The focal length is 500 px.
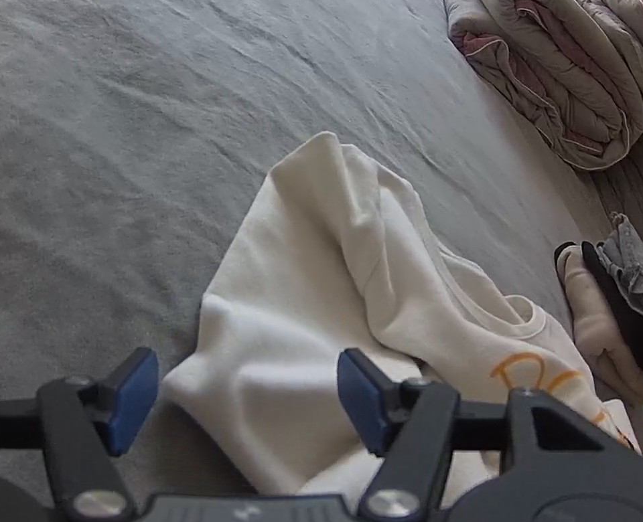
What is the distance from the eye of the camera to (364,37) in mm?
573

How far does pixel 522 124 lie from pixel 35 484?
100.4 centimetres

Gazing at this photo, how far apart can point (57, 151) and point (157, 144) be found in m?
0.06

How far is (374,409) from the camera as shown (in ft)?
0.38

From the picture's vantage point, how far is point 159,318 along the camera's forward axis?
186 millimetres

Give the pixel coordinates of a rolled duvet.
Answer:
[541, 50]

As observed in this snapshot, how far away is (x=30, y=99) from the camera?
0.635 ft

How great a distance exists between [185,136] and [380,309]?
13.5 centimetres

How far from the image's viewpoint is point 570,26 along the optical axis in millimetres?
867

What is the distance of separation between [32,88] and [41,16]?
0.07 metres

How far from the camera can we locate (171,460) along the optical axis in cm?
15.5

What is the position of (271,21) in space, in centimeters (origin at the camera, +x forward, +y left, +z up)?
(41.7, 4.0, 21.7)

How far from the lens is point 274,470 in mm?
158

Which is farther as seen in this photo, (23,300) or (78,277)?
(78,277)

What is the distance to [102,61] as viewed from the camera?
242mm

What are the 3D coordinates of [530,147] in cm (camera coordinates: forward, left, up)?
(85.4, -39.2, 20.2)

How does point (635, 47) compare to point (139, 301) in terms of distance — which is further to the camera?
point (635, 47)

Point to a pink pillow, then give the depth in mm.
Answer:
(641, 17), 814 mm

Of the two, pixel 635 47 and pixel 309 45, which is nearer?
pixel 309 45
